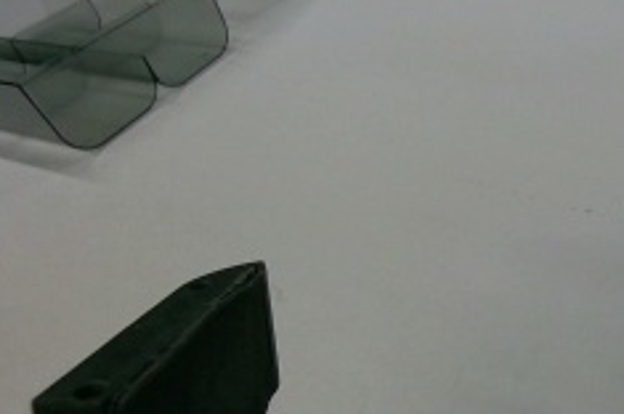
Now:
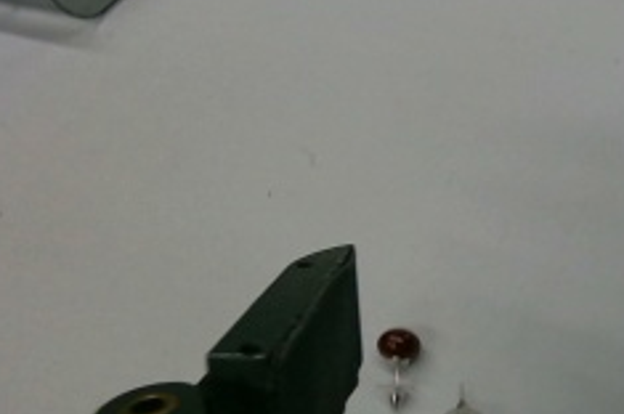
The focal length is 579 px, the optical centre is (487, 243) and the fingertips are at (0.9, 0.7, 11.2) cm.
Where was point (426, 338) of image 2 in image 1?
out of view
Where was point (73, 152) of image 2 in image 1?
[48, 279]
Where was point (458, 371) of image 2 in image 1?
out of view
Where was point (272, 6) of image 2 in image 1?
[260, 145]
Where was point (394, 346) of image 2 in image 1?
out of view
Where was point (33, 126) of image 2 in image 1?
[15, 251]
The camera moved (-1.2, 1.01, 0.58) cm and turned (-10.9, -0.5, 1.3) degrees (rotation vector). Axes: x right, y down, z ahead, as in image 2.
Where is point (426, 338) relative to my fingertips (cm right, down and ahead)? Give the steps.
Same point in image 1: out of view, so can't triangulate
Depth by eye ≈ 16.1 cm
Right of the camera = (x − centre x) × depth / focal length = (426 − 487) × 16.1 / 579 = -1.7 cm
Down from the camera = (y − centre y) × depth / focal length = (338 − 243) × 16.1 / 579 = 2.6 cm
From the fingertips = (right, down, depth) − fingertips = (-1.7, 2.6, 16.1) − (0.9, 0.7, 11.2) = (-2.6, 1.9, 4.9) cm
Between the fingers? no
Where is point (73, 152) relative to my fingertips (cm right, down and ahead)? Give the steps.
Same point in image 1: (48, 279)
Lens distortion: small, but the point shifts too little to triangulate reliably
Depth by eye ≈ 22.7 cm
Right of the camera ≈ -16.4 cm
Down from the camera ≈ -3.6 cm
From the fingertips = (right, down, depth) − fingertips = (-16.4, -3.6, 22.7) − (0.9, 0.7, 11.2) = (-17.3, -4.3, 11.5) cm
Between the fingers? no
